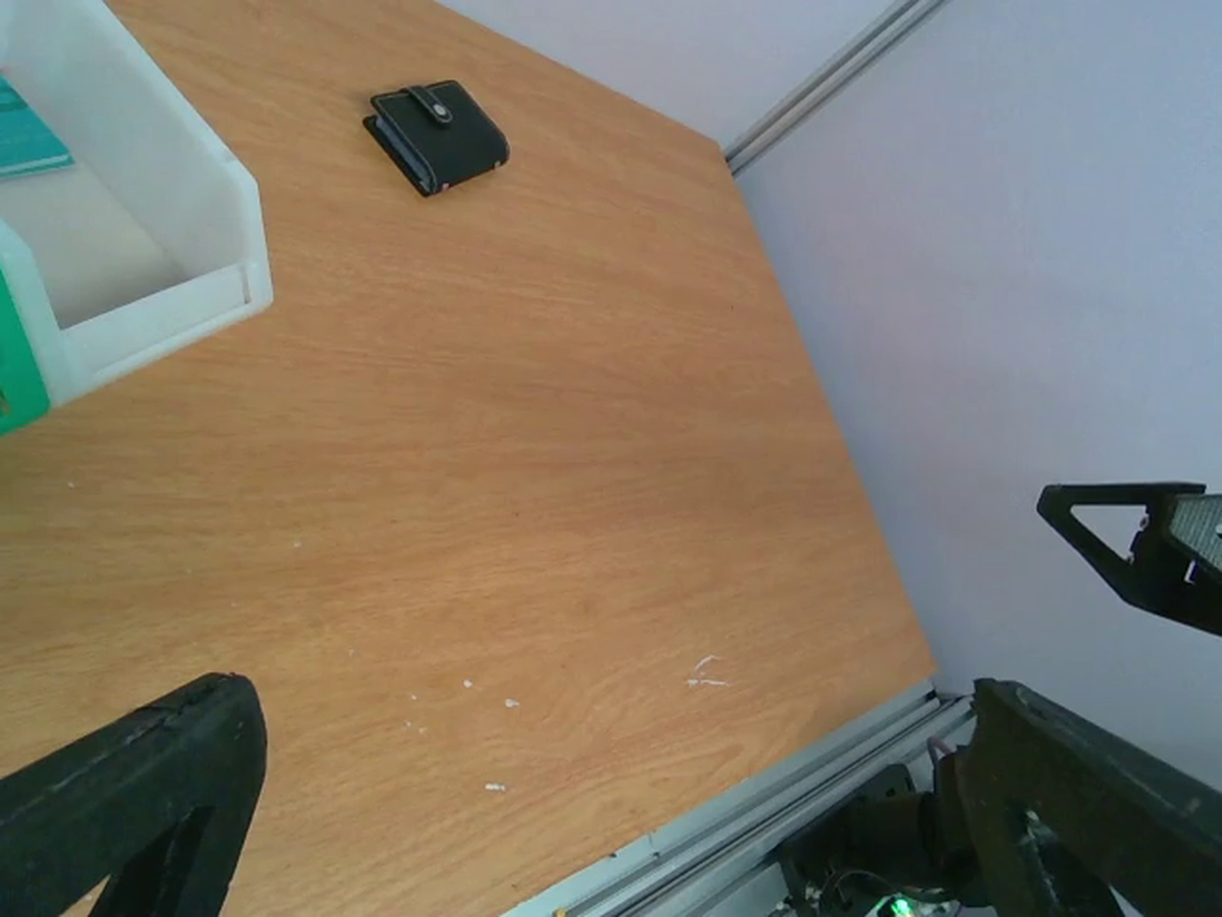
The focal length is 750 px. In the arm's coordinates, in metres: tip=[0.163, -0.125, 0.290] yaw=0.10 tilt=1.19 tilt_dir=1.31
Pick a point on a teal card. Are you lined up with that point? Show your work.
Teal card: pixel (31, 148)
Going straight down, the gripper lands at: (91, 867)
Gap right in the picture ≈ -0.137 m
Gap up in the picture ≈ 0.294 m
Picture right, in the arm's axes = (cos(yaw), sin(yaw)) = (cos(0.10), sin(0.10)) = (0.995, 0.100)
Picture up, in the arm's axes = (-sin(yaw), cos(yaw)) = (-0.100, 0.995)
Move = gap right × picture right + gap up × picture up = -0.137 × (0.995, 0.100) + 0.294 × (-0.100, 0.995) = (-0.166, 0.279) m
Goal = tip + move = (0.163, -0.125) + (-0.166, 0.279) = (-0.003, 0.154) m
Length of the move = √((-0.166)² + 0.279²) = 0.325 m
Lined up (within 0.02 m)? 0.325 ≥ 0.02, so no
